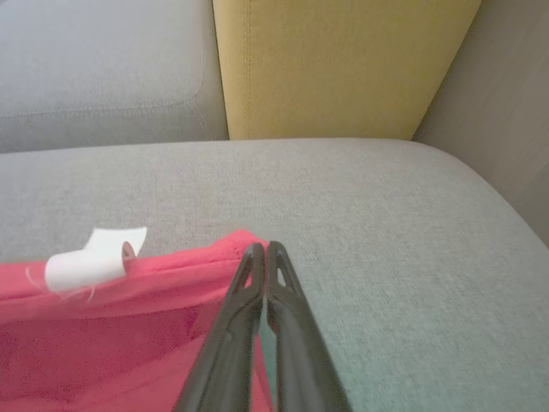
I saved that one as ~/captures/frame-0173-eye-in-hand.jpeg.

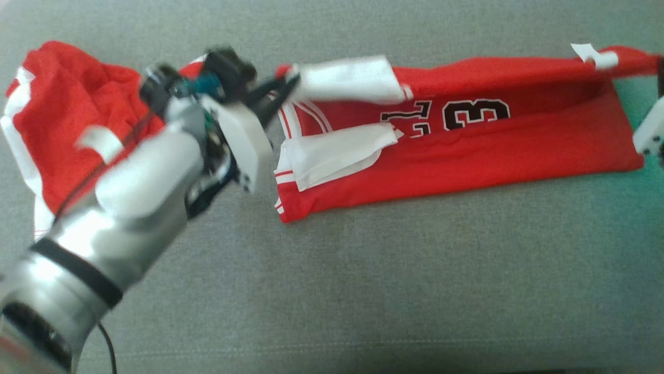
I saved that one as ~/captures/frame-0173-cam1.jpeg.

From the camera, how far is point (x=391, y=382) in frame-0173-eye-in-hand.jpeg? 6.0 in
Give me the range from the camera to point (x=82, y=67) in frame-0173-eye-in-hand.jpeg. 17.1 in
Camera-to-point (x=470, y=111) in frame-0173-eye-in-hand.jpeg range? 15.7 in
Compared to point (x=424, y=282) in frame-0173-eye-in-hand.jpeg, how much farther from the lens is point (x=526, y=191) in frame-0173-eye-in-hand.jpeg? 5.3 in
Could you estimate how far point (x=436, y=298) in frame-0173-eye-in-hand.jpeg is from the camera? 7.7 in
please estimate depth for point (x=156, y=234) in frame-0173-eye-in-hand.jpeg 8.1 in
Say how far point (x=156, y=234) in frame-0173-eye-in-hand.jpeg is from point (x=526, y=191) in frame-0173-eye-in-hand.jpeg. 16.1 in
